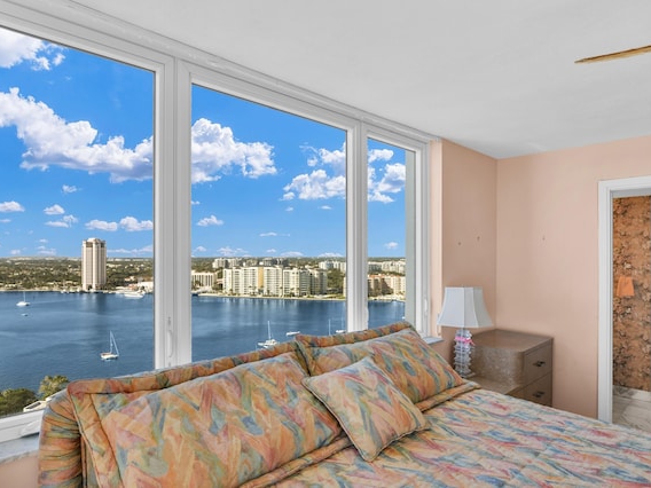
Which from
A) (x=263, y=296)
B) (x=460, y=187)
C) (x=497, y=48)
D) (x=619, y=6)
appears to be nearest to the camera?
(x=619, y=6)

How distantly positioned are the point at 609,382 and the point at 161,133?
13.1 ft

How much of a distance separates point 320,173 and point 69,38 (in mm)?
1552

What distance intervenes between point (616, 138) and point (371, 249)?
2.27 meters

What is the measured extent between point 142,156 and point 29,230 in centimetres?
58

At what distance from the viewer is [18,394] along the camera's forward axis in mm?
1741

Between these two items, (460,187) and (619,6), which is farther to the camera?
(460,187)

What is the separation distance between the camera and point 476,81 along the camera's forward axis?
95.9 inches

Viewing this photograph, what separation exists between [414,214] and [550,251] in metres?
1.40

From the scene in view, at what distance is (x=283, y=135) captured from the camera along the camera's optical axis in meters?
2.67

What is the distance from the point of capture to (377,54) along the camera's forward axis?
211cm

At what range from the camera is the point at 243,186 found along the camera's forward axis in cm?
246

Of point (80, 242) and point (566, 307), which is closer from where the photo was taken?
point (80, 242)

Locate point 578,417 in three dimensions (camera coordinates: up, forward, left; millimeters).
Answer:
(-878, 2154, -1278)

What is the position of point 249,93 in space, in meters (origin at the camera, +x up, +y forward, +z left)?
(0.86, 2.43, 0.43)

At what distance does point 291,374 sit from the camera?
6.21 ft

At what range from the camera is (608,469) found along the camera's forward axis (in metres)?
1.64

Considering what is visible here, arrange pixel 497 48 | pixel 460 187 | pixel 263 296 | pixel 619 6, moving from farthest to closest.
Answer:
pixel 460 187 → pixel 263 296 → pixel 497 48 → pixel 619 6

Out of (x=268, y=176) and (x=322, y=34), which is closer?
(x=322, y=34)

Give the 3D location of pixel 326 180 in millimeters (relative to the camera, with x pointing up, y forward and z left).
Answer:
(436, 2928, -5)

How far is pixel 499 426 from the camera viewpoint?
6.64ft

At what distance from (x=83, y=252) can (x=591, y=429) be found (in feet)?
8.19

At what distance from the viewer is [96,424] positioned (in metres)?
1.41
